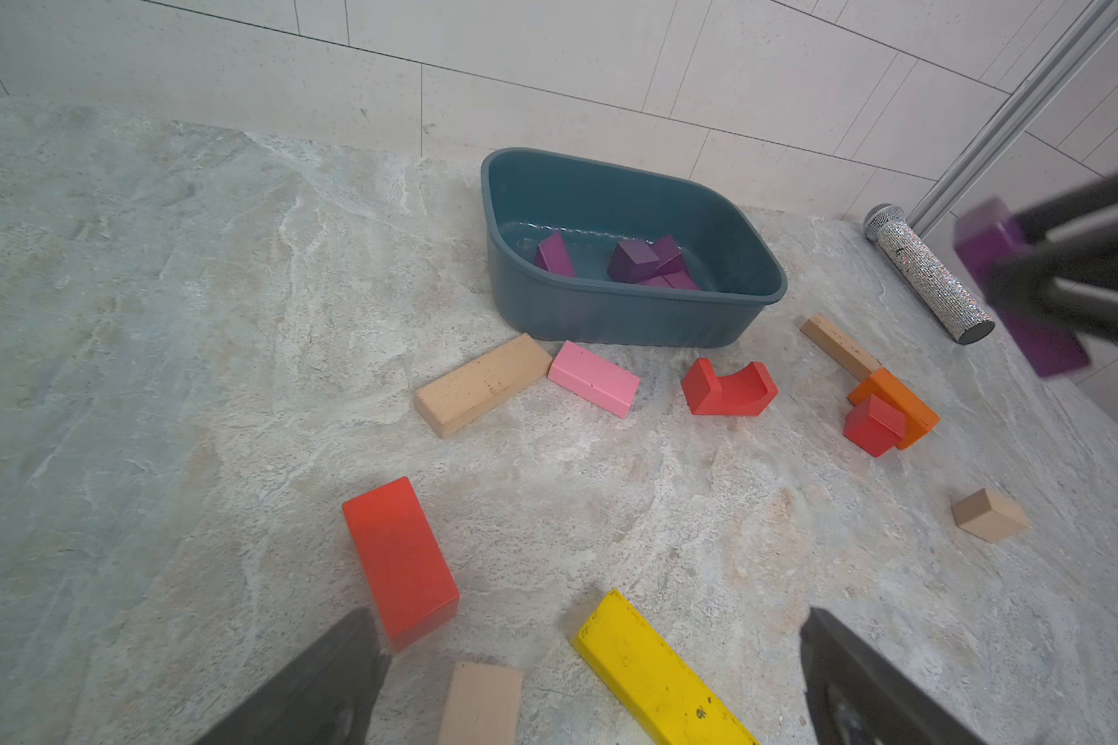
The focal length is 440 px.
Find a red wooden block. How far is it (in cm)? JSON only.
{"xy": [398, 551], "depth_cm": 19.8}
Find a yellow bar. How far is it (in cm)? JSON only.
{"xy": [659, 689], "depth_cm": 20.1}
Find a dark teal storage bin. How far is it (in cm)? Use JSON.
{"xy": [546, 192], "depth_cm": 41.9}
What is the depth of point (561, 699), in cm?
19.8
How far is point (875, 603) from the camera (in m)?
0.281
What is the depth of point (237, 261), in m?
0.295
